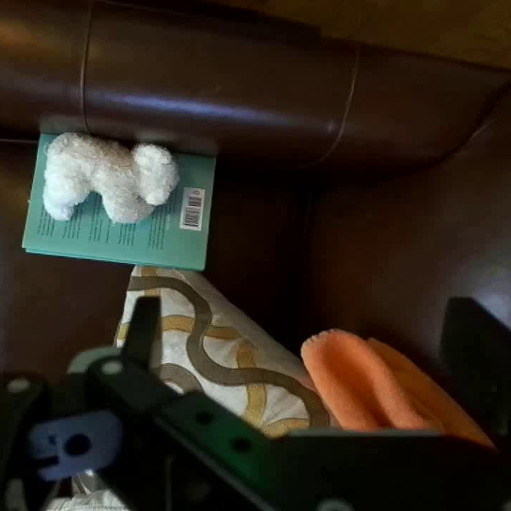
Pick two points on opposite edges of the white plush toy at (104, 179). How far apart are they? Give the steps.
Physical size ≈ 16.5 cm
Opposite edges: (44, 175), (176, 184)
Apparent size = √((176 - 44)² + (184 - 175)²) = 132 px
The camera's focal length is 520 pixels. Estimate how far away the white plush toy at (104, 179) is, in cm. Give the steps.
Depth = focal length × physical size / apparent size = 520 × 16.5 / 132 = 65.0 cm
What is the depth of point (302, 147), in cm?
59.7
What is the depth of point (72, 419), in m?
0.110
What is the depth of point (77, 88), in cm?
53.6
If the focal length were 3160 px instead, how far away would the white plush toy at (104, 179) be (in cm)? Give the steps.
Depth = focal length × physical size / apparent size = 3160 × 16.5 / 132 = 395.0 cm
